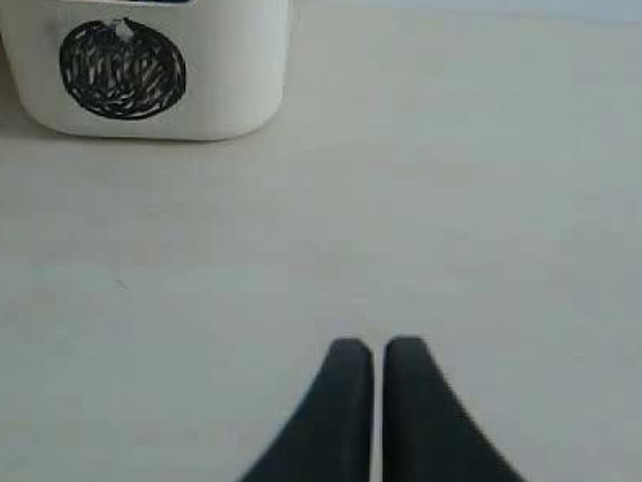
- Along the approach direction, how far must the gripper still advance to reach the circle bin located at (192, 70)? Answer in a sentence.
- The gripper's remaining advance to be level with the circle bin located at (192, 70) is 13 in.
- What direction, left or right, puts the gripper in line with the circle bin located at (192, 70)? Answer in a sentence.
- In the photo, the circle bin located at (192, 70) is found to the left of the gripper.
